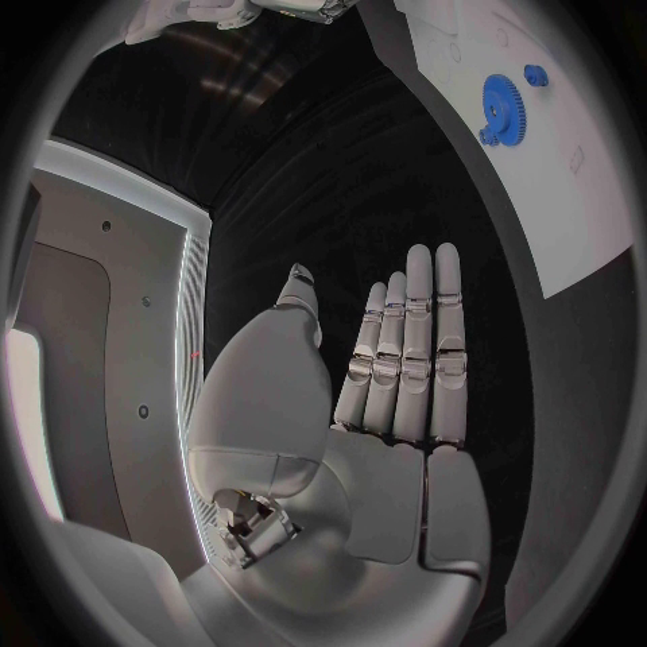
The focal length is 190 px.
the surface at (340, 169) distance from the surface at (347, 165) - 3 cm
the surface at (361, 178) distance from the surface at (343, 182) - 9 cm
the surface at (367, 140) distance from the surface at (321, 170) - 24 cm
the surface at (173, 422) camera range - 98 cm
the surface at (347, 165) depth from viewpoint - 69 cm
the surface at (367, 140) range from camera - 64 cm
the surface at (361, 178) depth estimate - 64 cm
